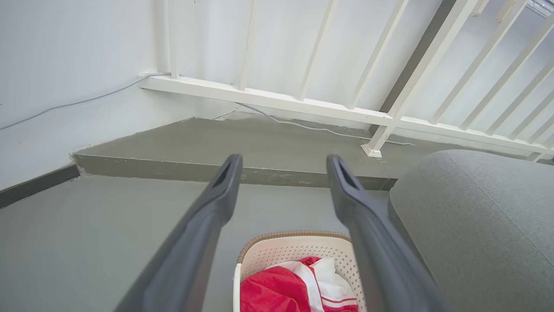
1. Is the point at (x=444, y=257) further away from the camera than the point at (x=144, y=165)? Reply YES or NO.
NO
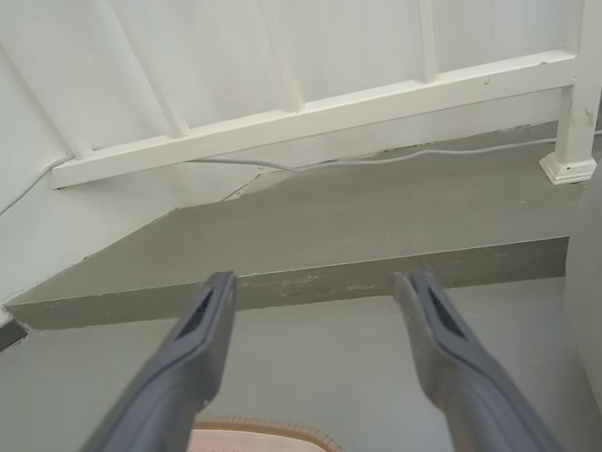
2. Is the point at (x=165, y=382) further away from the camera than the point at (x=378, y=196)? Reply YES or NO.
NO
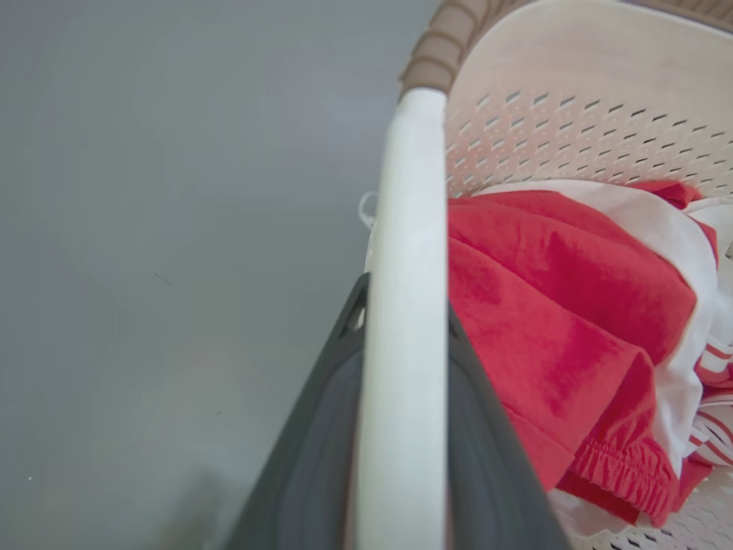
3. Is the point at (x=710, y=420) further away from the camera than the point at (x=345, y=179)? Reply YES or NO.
NO
